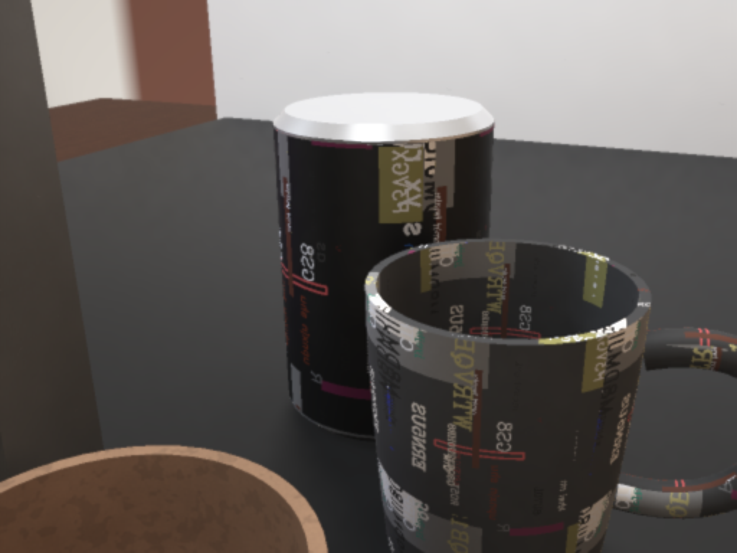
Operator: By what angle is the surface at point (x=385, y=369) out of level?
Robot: roughly 88 deg
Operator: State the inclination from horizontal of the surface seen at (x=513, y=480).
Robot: roughly 86 deg
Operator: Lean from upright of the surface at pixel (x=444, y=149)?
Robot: roughly 0 deg
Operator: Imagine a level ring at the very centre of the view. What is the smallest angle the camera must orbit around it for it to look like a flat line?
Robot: roughly 21 deg
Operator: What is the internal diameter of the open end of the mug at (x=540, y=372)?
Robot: roughly 6.6 cm
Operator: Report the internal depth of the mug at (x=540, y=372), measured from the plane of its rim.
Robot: roughly 7.3 cm
